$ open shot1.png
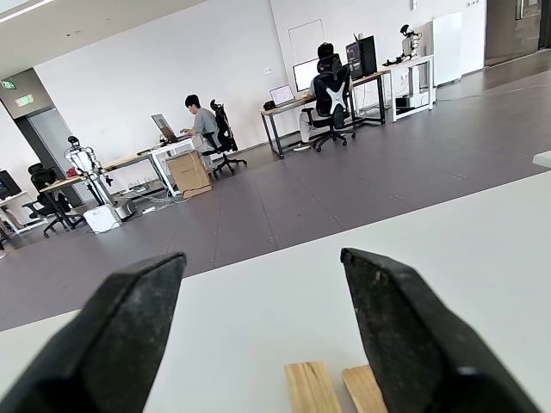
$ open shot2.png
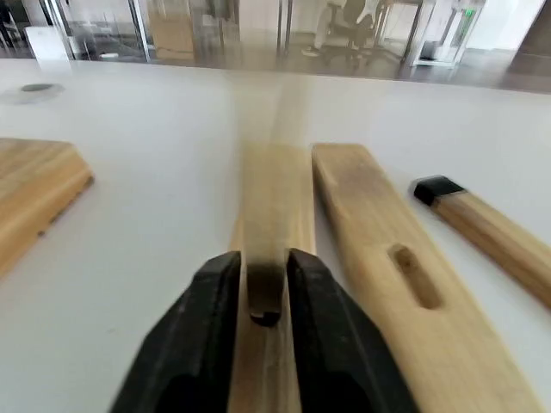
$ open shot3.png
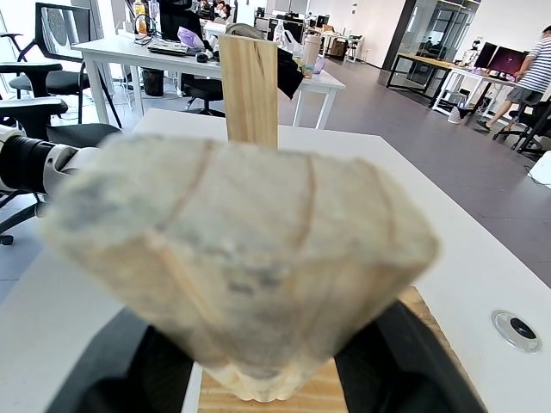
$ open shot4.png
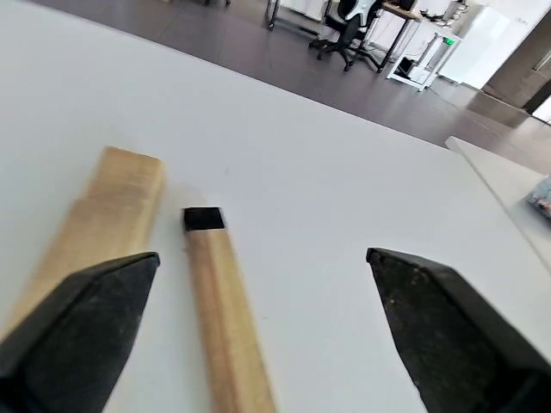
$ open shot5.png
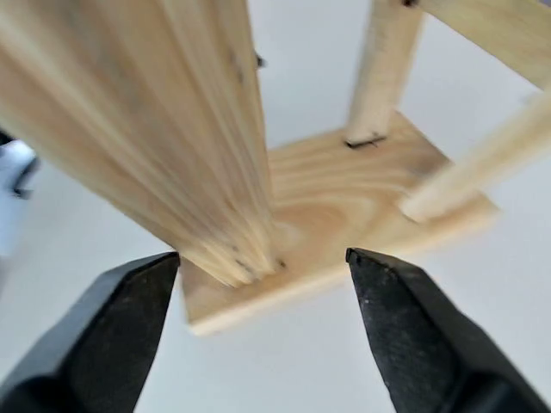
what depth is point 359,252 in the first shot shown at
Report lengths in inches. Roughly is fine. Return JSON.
{"value_in": 3}

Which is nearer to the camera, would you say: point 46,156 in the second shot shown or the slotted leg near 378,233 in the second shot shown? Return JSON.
{"value": "slotted leg near 378,233 in the second shot shown"}

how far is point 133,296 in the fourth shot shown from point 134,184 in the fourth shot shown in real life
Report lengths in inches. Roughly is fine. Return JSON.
{"value_in": 4}

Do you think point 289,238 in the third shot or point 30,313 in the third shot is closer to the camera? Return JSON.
{"value": "point 289,238 in the third shot"}

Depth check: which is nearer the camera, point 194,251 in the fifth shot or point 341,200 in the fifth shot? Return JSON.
{"value": "point 194,251 in the fifth shot"}

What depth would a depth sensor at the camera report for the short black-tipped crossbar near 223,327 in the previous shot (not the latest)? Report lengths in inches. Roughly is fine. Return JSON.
{"value_in": 5}

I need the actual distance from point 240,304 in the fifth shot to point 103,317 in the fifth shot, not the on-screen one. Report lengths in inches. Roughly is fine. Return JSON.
{"value_in": 4}

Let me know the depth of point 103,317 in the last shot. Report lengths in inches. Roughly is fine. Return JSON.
{"value_in": 2}

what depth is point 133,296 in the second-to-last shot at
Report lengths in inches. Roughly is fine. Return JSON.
{"value_in": 3}

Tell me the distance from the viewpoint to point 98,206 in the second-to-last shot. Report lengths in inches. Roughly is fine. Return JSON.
{"value_in": 6}

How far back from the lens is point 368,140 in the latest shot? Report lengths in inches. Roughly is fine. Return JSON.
{"value_in": 9}

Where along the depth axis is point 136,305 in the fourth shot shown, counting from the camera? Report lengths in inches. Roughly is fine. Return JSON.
{"value_in": 3}

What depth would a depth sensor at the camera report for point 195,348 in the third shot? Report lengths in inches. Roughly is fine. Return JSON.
{"value_in": 3}

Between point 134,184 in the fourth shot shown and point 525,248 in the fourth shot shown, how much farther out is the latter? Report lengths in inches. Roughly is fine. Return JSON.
{"value_in": 6}

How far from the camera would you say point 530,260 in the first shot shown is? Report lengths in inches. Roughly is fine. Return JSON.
{"value_in": 11}

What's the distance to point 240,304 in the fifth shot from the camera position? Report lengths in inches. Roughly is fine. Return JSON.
{"value_in": 6}

